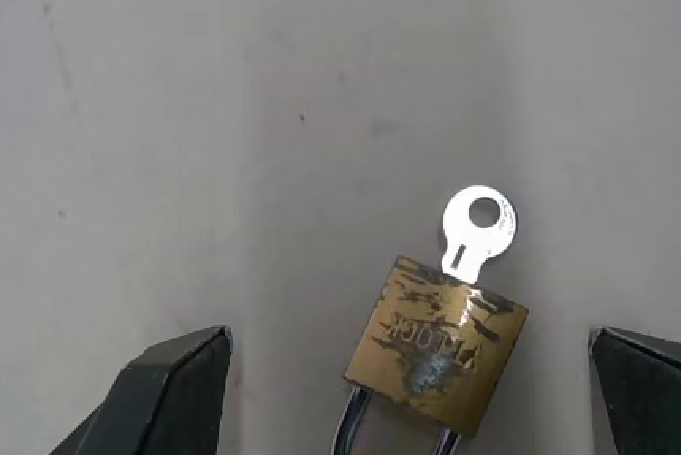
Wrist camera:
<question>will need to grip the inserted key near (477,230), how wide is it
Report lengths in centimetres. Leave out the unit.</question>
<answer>1.1</answer>
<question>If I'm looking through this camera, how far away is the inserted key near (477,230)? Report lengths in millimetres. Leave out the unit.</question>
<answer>102</answer>
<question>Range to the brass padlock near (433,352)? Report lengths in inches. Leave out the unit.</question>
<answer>3.8</answer>
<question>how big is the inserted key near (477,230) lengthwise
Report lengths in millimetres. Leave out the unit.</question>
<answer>16</answer>
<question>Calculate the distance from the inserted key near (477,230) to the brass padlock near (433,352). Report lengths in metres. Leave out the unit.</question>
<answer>0.022</answer>
